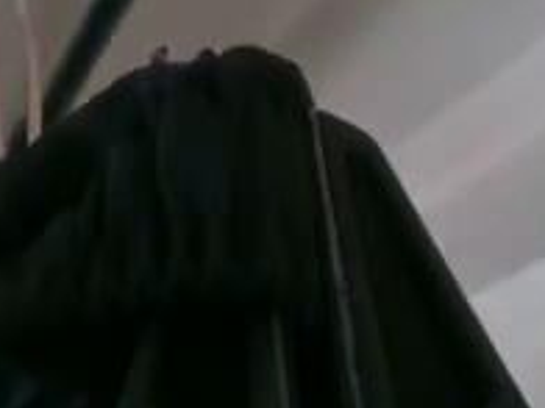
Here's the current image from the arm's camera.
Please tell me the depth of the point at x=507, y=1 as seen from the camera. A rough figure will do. 0.58 m
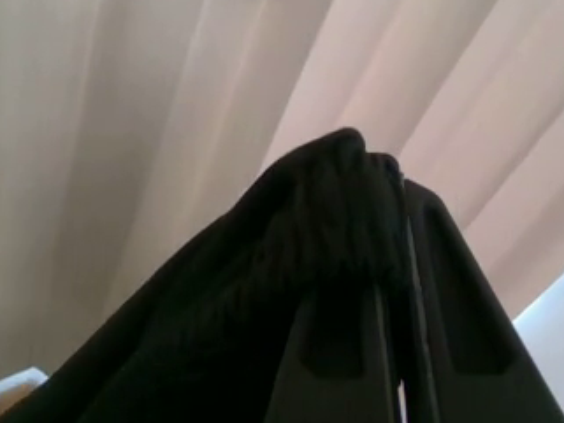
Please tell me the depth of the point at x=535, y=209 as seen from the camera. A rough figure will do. 0.94 m
